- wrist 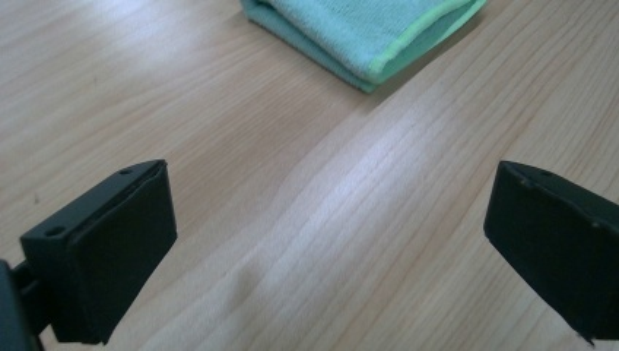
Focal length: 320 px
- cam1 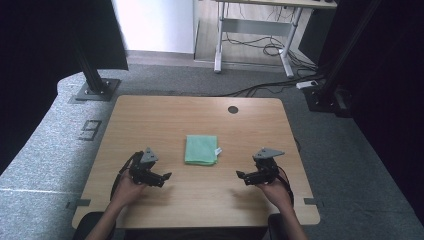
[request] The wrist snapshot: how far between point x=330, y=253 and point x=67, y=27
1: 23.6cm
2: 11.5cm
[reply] 1
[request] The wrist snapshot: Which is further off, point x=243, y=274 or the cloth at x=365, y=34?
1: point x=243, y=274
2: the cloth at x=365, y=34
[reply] 2
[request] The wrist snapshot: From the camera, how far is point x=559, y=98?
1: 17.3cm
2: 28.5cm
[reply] 1
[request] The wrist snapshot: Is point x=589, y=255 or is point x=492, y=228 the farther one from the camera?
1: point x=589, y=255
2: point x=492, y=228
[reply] 2
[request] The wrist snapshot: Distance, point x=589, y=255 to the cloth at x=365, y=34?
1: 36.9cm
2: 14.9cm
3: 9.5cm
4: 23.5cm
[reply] 2
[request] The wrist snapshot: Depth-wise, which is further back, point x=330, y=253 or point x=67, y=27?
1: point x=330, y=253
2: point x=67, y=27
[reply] 2
